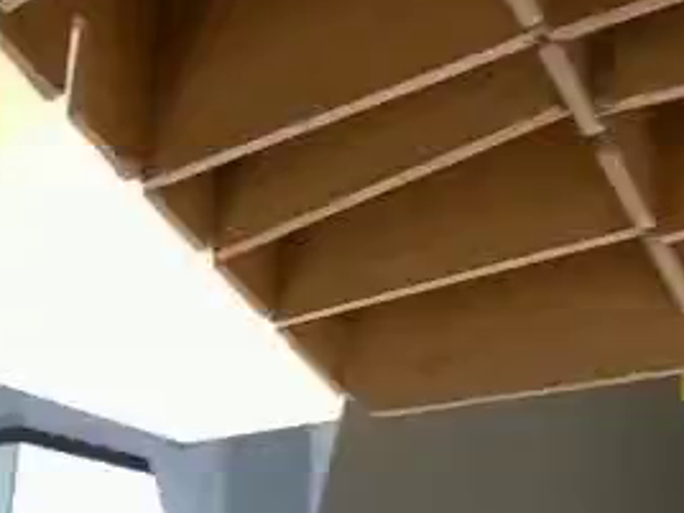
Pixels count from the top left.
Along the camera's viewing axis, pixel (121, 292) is 0.60 metres out.
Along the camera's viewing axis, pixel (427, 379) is 0.29 metres out.
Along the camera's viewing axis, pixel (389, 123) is 0.25 metres out.
